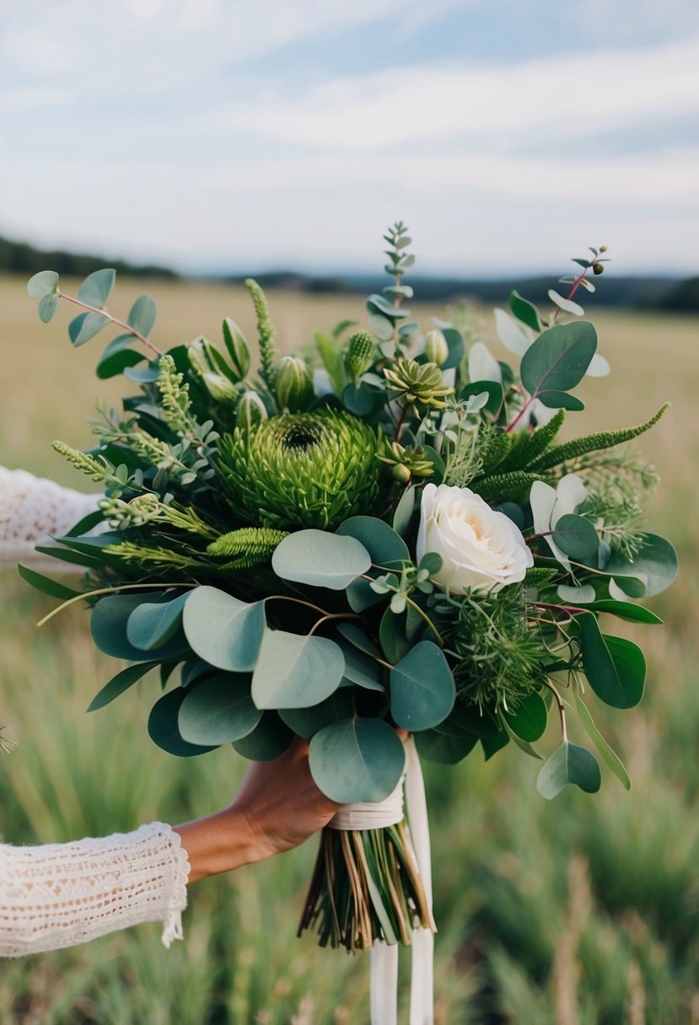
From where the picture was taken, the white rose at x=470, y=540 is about 76.8 centimeters away.
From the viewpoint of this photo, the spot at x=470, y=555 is 76.7 centimeters away.
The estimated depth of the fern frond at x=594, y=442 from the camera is 85.2 centimeters.
